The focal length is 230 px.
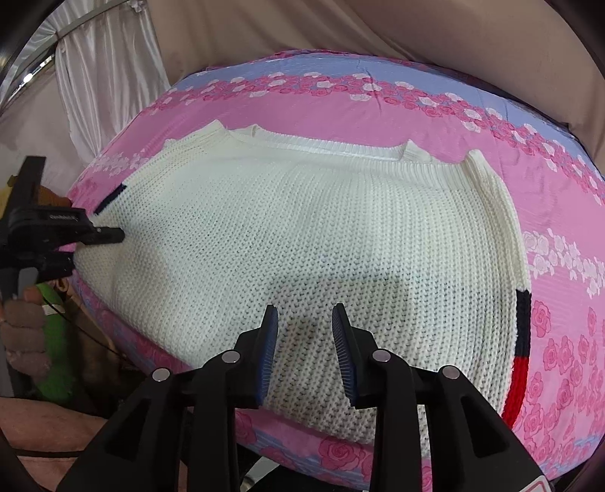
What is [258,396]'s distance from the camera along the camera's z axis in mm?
65

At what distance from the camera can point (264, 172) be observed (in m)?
0.214

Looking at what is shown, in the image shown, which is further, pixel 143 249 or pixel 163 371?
pixel 143 249

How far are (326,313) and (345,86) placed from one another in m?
0.412

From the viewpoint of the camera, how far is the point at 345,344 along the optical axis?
89 mm

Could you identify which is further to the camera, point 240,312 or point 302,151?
point 302,151

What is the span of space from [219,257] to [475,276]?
0.640 ft

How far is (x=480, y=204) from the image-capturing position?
16.0 centimetres

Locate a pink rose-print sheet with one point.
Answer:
(560,197)

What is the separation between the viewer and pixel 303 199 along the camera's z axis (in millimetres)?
190

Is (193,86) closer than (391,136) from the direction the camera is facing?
No

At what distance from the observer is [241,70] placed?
1.581ft

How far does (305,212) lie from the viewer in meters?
0.184

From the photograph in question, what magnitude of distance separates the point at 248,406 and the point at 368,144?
288 mm

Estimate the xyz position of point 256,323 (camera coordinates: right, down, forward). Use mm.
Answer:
(-32, 46, 149)

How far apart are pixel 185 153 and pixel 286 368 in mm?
264

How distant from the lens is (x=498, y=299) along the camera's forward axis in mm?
121

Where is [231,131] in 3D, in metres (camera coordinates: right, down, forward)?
(-0.104, -0.178, 0.294)
